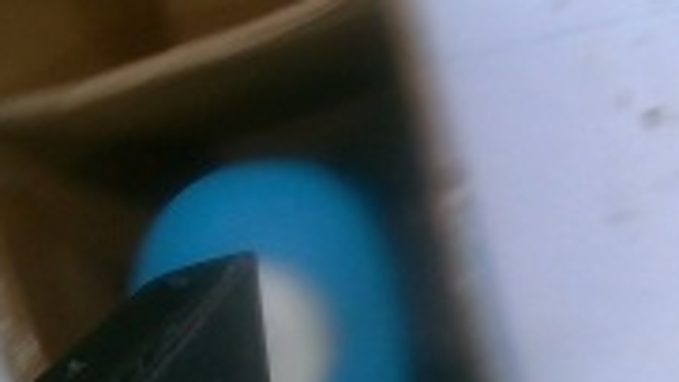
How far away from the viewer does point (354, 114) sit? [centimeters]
In camera coordinates, point (354, 114) has a depth of 32.5 centimeters.
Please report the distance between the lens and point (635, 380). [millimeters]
The z-distance from the camera to point (635, 380) is 310 millimeters.
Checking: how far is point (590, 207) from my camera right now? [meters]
The camera sees point (590, 207) at a depth of 0.314 meters.
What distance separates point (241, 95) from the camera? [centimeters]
From where the picture was taken, point (241, 95) is about 23.0 centimeters away.
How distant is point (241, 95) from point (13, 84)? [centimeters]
The actual distance between point (13, 84) and point (241, 95) is close to 5.3 centimeters.
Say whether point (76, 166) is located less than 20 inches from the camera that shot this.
yes
